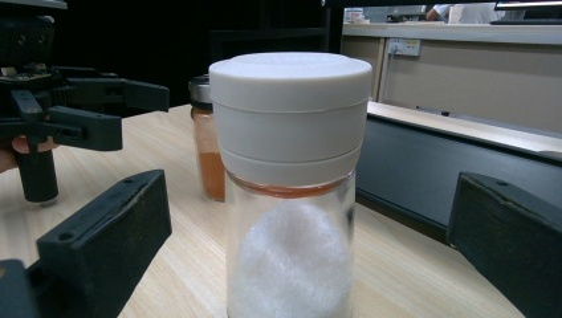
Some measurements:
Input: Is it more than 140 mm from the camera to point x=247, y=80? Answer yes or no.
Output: no
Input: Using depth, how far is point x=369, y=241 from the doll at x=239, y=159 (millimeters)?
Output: not in frame
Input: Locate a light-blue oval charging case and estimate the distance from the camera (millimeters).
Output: not in this picture
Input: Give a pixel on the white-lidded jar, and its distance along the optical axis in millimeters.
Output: x=292, y=184, 100 mm
